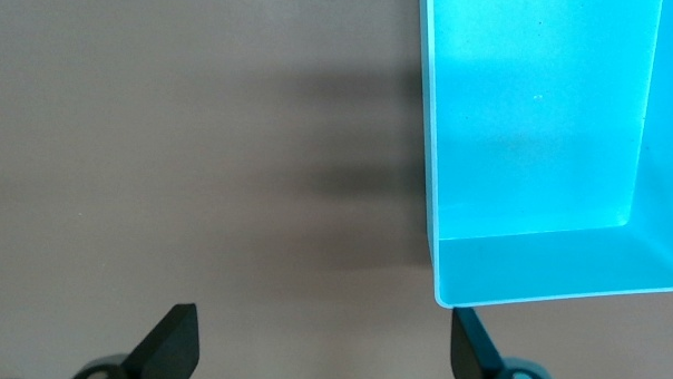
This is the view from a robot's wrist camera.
Q1. How far apart are the jaw tips and the blue box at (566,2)? A rough figure will do.
A1. 36 cm

